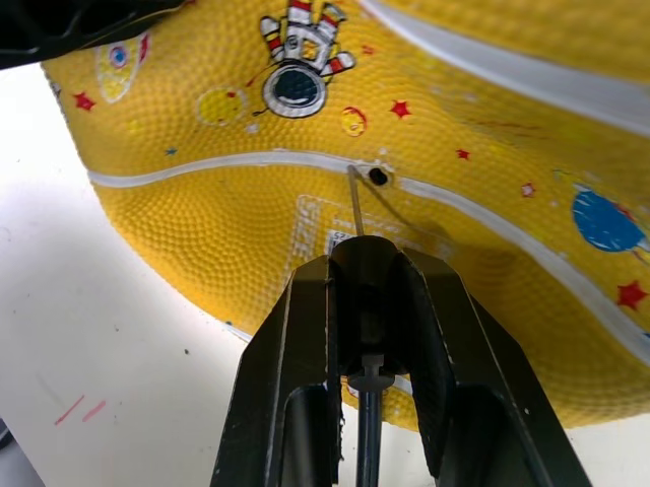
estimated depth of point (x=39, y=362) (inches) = 8.5
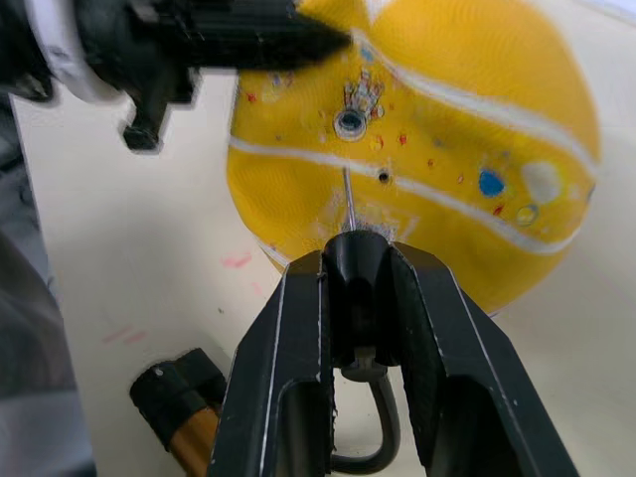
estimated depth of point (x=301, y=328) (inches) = 2.6
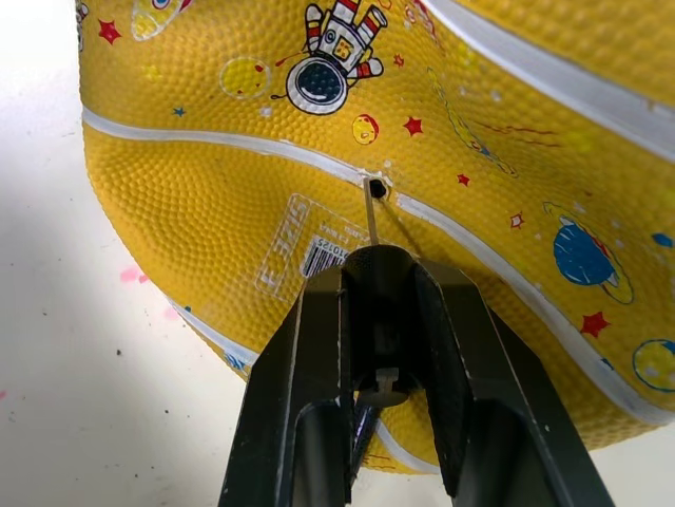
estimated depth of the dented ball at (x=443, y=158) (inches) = 4.2
